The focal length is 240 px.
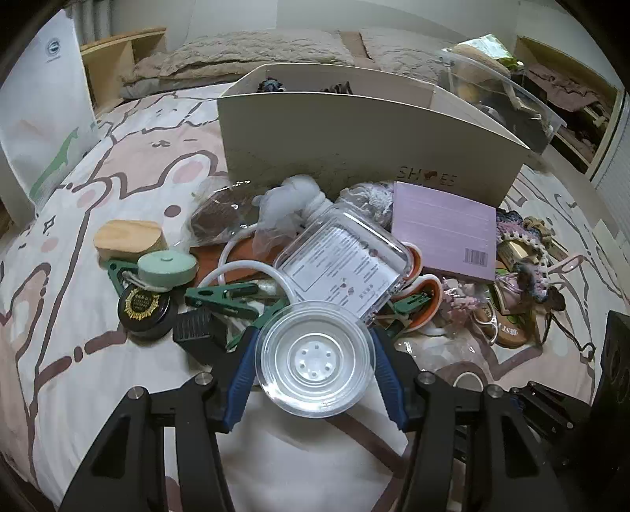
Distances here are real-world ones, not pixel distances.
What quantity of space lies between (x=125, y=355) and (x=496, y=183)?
1.249 ft

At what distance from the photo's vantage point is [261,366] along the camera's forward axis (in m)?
0.10

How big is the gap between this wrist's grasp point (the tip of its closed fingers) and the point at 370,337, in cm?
3.4

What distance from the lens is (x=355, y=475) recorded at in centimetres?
10.2

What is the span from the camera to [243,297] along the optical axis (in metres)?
0.17

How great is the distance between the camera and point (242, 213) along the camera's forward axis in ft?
0.57

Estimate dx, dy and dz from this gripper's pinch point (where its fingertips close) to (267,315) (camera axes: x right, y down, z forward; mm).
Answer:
(-27, -7, 13)

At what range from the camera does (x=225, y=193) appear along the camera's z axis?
17.8 cm

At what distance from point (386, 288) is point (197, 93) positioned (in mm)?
706

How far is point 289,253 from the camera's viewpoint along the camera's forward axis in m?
0.17

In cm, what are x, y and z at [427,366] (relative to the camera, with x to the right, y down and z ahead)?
(8.1, 6.8, 14.8)

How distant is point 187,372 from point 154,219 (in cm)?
17.2

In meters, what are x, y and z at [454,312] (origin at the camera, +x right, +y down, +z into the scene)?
(0.107, 0.032, 0.158)

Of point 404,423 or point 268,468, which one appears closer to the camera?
point 404,423

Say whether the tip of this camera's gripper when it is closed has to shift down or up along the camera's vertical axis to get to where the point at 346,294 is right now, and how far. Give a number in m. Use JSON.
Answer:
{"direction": "up", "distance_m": 0.019}

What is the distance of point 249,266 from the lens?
0.16 metres

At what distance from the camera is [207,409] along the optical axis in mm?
65

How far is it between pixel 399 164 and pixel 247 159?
0.430 ft

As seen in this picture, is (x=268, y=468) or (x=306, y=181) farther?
(x=306, y=181)

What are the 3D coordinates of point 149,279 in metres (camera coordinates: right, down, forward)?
(-0.118, 0.007, 0.146)

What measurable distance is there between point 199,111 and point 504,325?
24.96 inches

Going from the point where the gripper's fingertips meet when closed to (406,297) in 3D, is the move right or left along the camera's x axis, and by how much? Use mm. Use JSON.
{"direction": "right", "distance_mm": 63}

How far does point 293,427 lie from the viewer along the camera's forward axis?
0.12 metres

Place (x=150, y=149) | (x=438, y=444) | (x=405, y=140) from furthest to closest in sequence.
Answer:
(x=150, y=149), (x=405, y=140), (x=438, y=444)

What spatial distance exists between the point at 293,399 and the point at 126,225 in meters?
0.21

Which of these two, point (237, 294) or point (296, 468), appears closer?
point (296, 468)

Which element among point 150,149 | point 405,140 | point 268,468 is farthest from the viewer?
point 150,149
